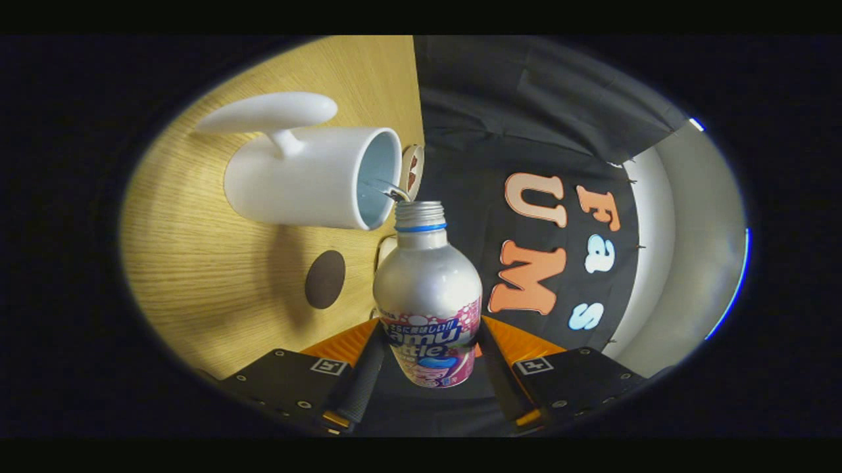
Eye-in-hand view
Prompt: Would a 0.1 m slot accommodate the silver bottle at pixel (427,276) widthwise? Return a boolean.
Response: True

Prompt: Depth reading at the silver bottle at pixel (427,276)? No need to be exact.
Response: Roughly 0.11 m.

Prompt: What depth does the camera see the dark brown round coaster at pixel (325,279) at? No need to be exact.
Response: Roughly 0.28 m.

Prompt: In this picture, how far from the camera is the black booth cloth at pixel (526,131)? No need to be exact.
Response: Roughly 0.74 m.

